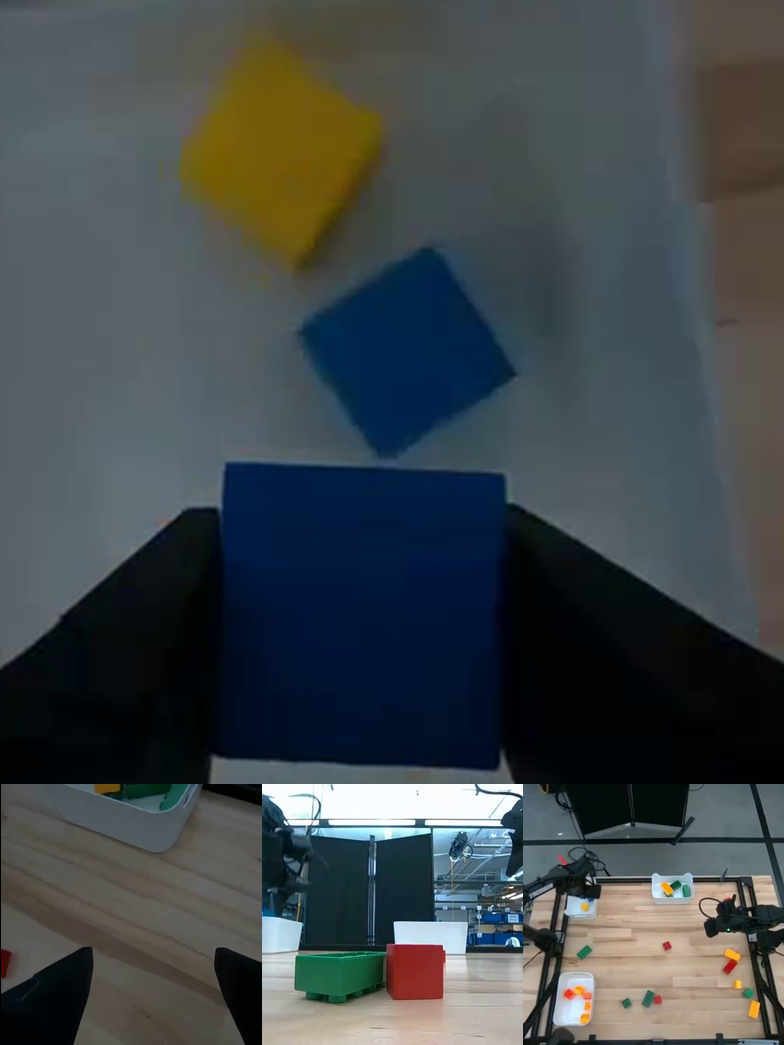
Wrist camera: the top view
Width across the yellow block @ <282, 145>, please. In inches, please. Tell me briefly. From the image, the width of the yellow block @ <282, 145> is estimated at 1.3 in.
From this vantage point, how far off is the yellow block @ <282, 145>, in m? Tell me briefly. In camera coordinates, the yellow block @ <282, 145> has a depth of 0.173 m.
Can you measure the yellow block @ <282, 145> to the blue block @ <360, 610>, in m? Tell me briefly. The real-world distance between the yellow block @ <282, 145> and the blue block @ <360, 610> is approximately 0.108 m.
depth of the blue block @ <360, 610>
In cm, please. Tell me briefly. The blue block @ <360, 610> has a depth from the camera of 9.2 cm.
